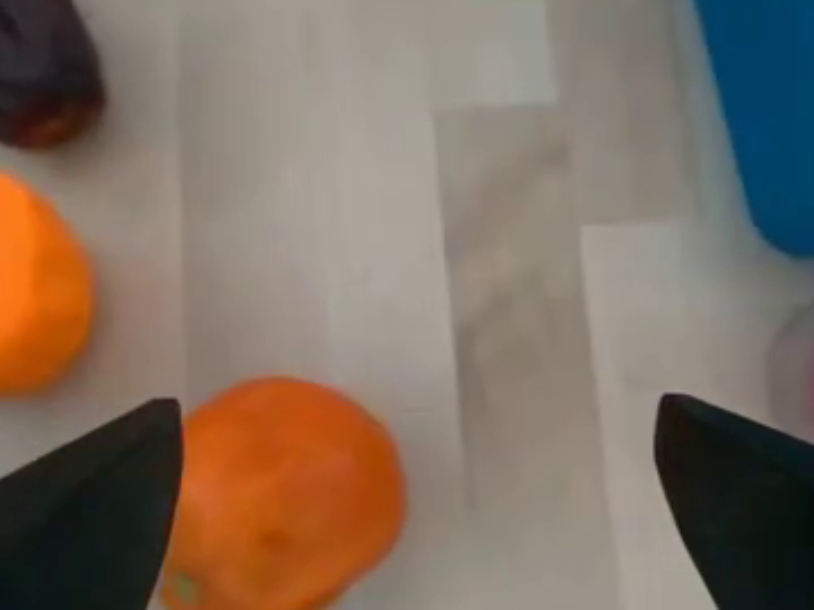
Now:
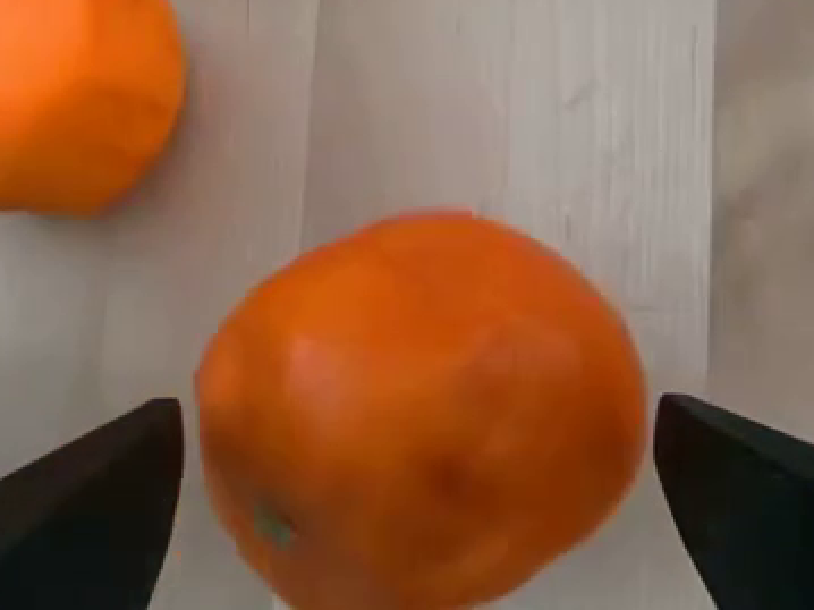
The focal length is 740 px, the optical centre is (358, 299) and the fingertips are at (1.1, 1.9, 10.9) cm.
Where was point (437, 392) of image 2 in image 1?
[268, 495]
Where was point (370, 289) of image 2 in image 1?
[228, 436]
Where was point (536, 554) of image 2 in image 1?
[343, 576]
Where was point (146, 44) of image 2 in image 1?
[66, 284]
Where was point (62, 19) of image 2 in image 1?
[15, 283]
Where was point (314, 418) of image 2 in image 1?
[206, 516]
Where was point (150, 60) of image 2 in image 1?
[70, 292]
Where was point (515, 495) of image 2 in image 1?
[320, 548]
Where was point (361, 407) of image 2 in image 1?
[232, 507]
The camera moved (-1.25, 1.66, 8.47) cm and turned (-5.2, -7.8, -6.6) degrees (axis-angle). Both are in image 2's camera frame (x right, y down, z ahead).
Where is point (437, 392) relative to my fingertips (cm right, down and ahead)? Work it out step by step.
Same point in image 1: (268, 495)
Lens distortion: small
Corrected for the turn = (268, 495) rotated by (5.2, 7.8, 6.6) degrees = (352, 418)
Disparity in x = 352 - 437 = -85 px
Pixels from centre = 352 - 358 = -6 px
Depth = (focal length × move right - pixels from centre × move ahead) / disparity = (740 × (-1.25) - (-6) × 8.47) / (-85) = (-925 - (-50.82)) / (-85) = -874.18 / (-85) = 10.3 cm
Right of the camera = (x - centre x) × depth / focal length = (437 - 358) × 10.3 / 740 = 1.1 cm
Down from the camera = (y - centre y) × depth / focal length = (392 - 299) × 10.3 / 740 = 1.3 cm
Offset = (right, down, depth) - fingertips = (1.1, 1.3, 10.3) - (1.1, 1.9, 10.9) = (0.0, -0.6, -0.6) cm
Is that point where the fingertips would close? yes
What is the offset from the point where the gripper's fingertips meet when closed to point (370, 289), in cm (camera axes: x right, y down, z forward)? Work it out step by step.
Same point in image 1: (228, 436)
Lens distortion: small
Corrected for the turn = (228, 436) rotated by (5.2, 7.8, 6.6) degrees = (320, 356)
Disparity in y = 356 - 289 = 67 px
Pixels from centre = 356 - 299 = 57 px
Depth = (focal length × move down - pixels from centre × move ahead) / disparity = (740 × 1.66 - 57 × 8.47) / 67 = (1228.4 - 482.79) / 67 = 745.61 / 67 = 11.1 cm
Right of the camera = (x - centre x) × depth / focal length = (370 - 358) × 11.1 / 740 = 0.2 cm
Down from the camera = (y - centre y) × depth / focal length = (289 - 299) × 11.1 / 740 = -0.1 cm
Offset = (right, down, depth) - fingertips = (0.2, -0.1, 11.1) - (1.1, 1.9, 10.9) = (-0.9, -2.0, 0.2) cm
Is that point where the fingertips would close? no
